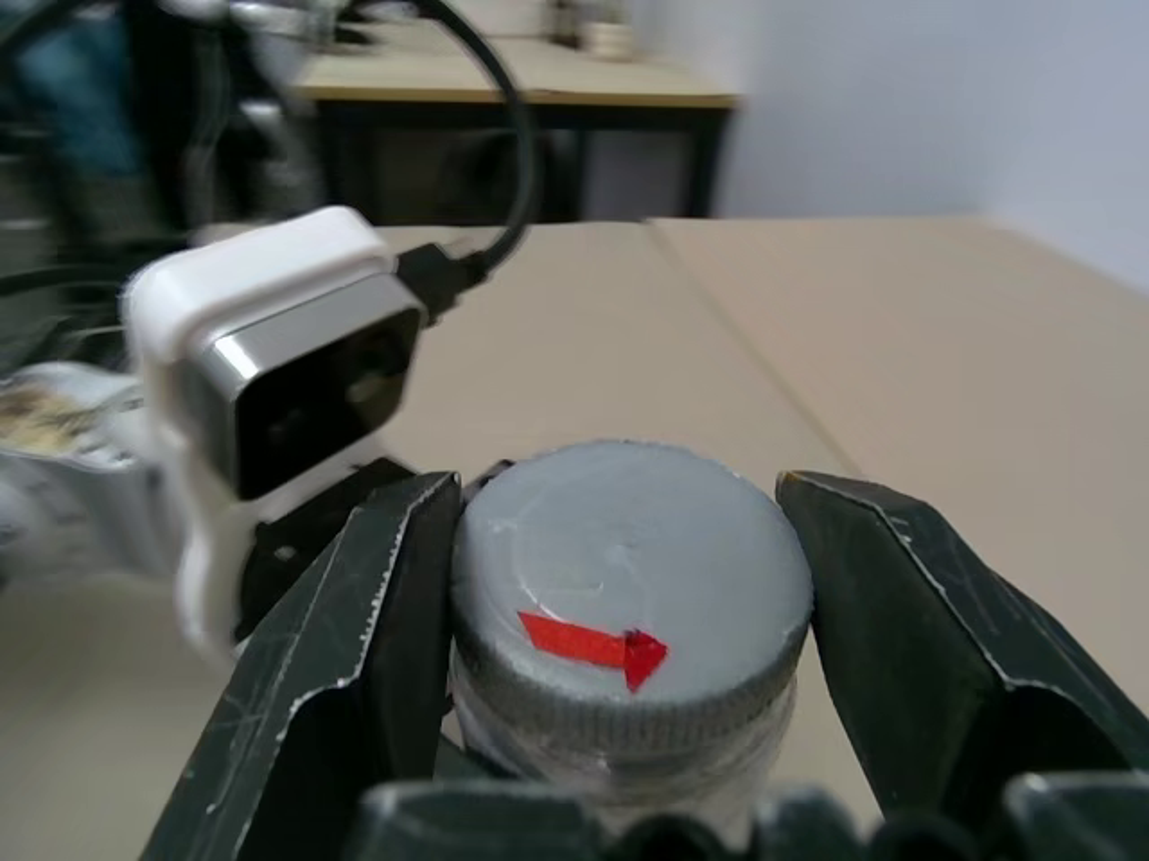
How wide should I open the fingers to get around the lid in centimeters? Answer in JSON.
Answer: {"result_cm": 4.3}
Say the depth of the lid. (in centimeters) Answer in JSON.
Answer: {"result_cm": 8.3}
